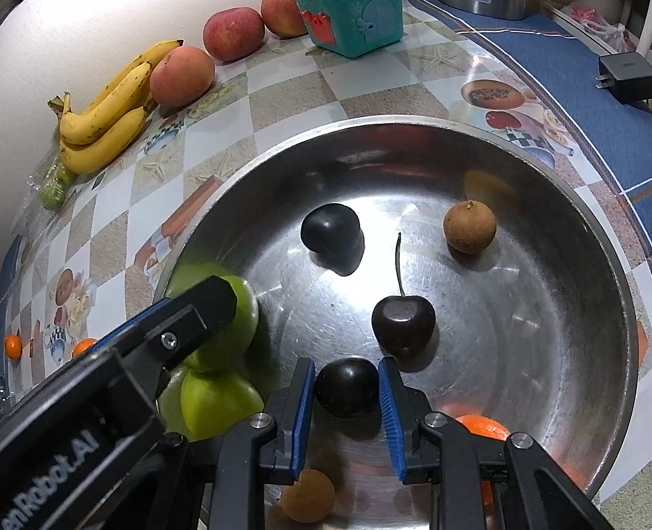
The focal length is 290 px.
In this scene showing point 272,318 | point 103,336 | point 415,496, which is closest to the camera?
point 415,496

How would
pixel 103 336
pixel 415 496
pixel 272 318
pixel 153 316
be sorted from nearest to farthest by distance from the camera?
pixel 153 316, pixel 415 496, pixel 272 318, pixel 103 336

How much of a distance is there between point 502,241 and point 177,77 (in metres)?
0.309

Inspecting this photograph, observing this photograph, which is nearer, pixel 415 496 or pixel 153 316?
pixel 153 316

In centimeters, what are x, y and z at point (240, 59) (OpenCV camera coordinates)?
(-10.4, -24.6, 27.1)

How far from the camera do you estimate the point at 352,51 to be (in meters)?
0.207

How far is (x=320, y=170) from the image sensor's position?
0.151 m

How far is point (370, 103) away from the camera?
18.4cm

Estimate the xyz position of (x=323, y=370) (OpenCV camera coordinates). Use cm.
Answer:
(-0.1, 4.2, 11.1)

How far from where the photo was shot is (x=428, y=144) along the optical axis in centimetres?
13.3

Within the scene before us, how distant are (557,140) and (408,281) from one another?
6.07 inches

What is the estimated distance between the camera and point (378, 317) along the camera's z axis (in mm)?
117

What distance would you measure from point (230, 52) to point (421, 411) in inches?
14.45

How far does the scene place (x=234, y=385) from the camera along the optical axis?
4.55 inches

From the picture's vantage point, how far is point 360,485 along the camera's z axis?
0.354 ft

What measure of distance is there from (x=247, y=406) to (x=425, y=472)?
0.081 m

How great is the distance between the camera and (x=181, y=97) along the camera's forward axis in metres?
0.238

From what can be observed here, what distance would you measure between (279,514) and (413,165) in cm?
19.3

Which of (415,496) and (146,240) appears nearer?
(415,496)

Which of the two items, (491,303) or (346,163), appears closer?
(491,303)

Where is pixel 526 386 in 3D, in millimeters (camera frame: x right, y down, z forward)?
(94, 55, 103)

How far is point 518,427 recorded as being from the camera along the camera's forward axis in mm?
97

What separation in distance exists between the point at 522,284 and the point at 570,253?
3.0cm
